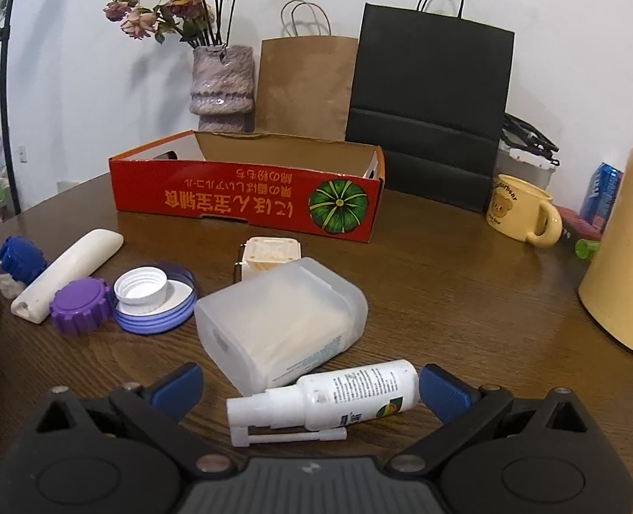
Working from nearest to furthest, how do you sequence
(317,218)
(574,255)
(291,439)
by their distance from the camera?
(291,439)
(317,218)
(574,255)

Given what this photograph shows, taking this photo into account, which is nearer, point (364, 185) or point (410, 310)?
point (410, 310)

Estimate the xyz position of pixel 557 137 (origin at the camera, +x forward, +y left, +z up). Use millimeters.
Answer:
(494, -473, 248)

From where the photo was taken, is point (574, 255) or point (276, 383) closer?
point (276, 383)

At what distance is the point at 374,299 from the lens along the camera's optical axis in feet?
0.855

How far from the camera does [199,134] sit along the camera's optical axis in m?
0.537

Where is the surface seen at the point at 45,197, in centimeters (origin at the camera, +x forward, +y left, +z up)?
(112.6, 123.9, 31.3)

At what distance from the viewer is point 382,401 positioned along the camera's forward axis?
14.7 cm

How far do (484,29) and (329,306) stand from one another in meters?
0.513

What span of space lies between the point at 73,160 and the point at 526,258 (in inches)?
54.24

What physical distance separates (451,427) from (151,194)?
1.271ft

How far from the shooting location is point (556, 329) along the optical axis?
24.7cm

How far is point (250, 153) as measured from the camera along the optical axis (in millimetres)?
545

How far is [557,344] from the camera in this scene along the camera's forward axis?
22.7 centimetres

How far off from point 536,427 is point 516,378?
0.543ft

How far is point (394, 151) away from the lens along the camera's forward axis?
521 millimetres

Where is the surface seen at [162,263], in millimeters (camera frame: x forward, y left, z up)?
(250, 125, -4)

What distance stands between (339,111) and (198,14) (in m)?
0.331

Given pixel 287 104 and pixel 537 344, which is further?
pixel 287 104

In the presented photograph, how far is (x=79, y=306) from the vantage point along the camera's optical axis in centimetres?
18.7

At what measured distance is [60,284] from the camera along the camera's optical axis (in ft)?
0.699

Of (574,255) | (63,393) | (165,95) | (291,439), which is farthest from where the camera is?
(165,95)

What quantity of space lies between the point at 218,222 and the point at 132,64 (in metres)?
0.757
